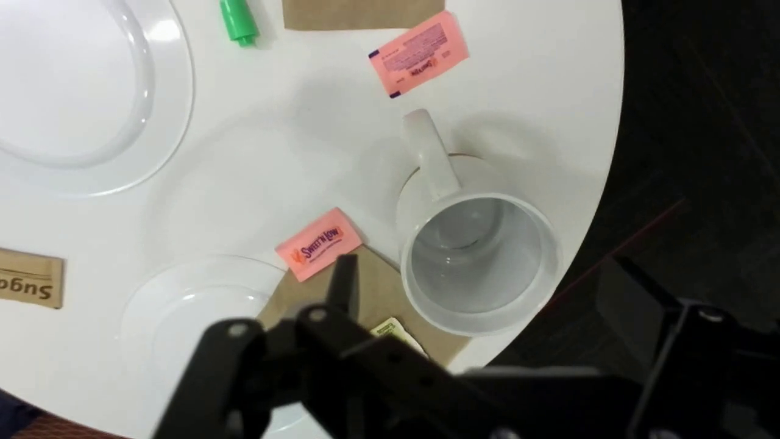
(1) Can you tell me if the pink packet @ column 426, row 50 is narrow enough for a gripper that opens to 1.4 centimeters?
Solution: no
(2) Along the camera's axes, how far is it from the mug @ column 480, row 249 to the pink packet @ column 426, row 50 in each of left/right, up/down and forward/back?
Solution: 4.2 centimeters to the left, 13.8 centimeters up, 2.9 centimeters back
